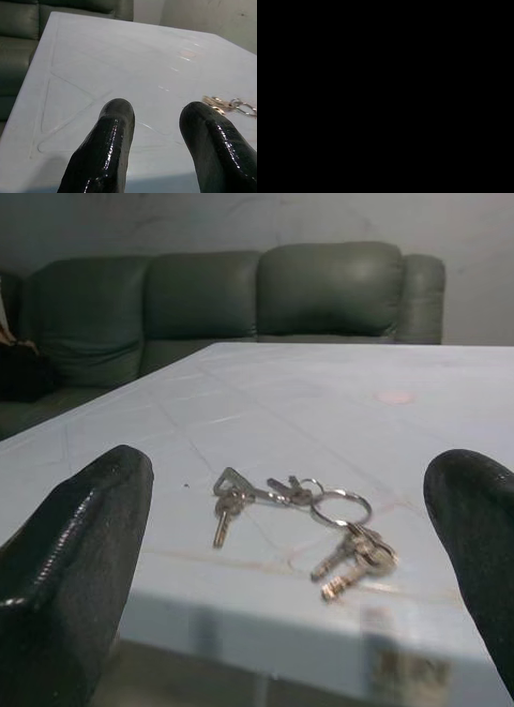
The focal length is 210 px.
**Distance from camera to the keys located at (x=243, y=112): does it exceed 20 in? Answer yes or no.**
No.

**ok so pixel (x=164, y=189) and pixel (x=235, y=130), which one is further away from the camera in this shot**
Pixel (x=164, y=189).

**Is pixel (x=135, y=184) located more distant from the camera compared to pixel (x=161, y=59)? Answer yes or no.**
No.

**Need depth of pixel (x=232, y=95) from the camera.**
Approximately 15.2 in.

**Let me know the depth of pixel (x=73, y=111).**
Approximately 10.4 in.

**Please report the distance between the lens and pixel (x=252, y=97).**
Approximately 15.7 in.

